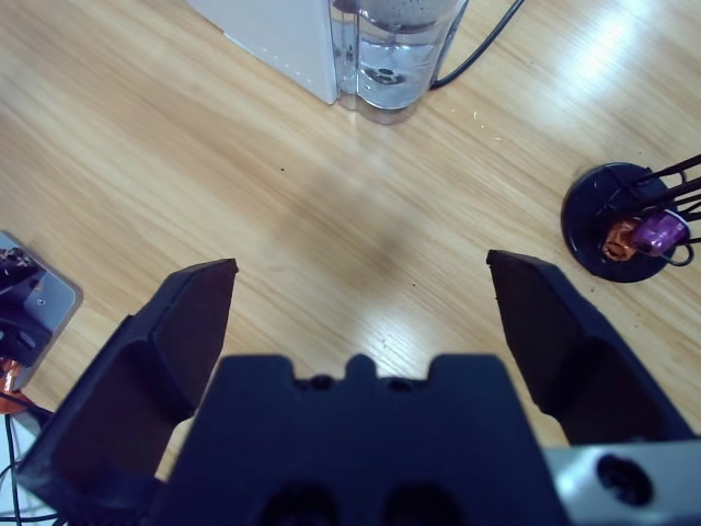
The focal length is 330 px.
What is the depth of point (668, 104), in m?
0.309
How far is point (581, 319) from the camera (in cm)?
7.4
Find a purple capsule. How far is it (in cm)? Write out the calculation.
Location: (663, 229)
Endpoints: (648, 218), (669, 248)
Size in pixels = √((669 − 648)² + (248 − 218)²) = 37 px
True size ≈ 2.6 cm
Distance from the camera = focal length × true size / size in pixels = 330 × 2.6 / 37 = 23.2 cm
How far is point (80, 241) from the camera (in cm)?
29.4
